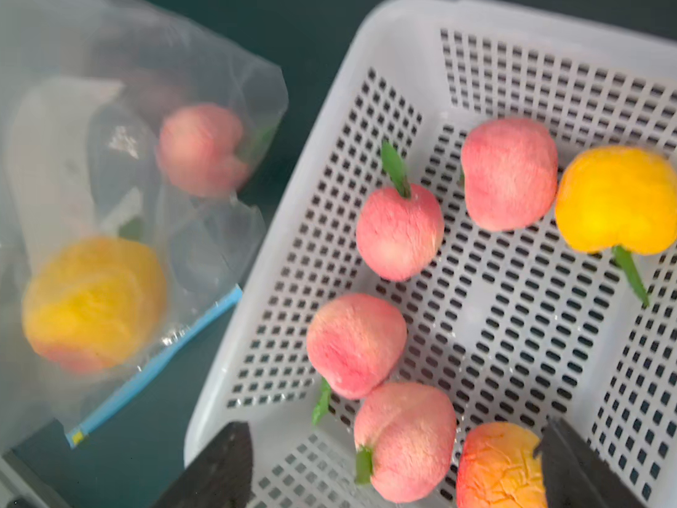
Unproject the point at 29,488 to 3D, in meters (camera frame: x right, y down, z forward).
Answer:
(-0.335, 0.237, 0.531)

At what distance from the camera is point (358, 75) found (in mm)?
277

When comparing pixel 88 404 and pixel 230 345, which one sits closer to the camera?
pixel 230 345

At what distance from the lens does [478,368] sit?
0.321 m

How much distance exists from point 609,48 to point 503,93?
88 mm

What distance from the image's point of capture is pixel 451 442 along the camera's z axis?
11.43 inches

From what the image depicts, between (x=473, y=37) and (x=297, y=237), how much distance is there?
17.3 cm

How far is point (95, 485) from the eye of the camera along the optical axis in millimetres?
501

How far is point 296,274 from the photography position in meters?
0.319

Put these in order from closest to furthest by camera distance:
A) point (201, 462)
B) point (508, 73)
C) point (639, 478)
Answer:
point (201, 462) < point (639, 478) < point (508, 73)

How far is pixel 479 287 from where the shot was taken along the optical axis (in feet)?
1.062

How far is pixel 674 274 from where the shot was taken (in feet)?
0.770

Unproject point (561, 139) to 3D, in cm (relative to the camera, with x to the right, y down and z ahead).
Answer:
(16.7, -7.9, 28.5)

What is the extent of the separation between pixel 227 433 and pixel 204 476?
0.012 m

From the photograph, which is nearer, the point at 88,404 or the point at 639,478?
the point at 639,478

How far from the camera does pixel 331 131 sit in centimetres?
28.2

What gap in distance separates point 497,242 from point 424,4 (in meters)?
0.175

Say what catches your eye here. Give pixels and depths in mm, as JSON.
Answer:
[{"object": "white perforated basket", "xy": [581, 29], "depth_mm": 206}]
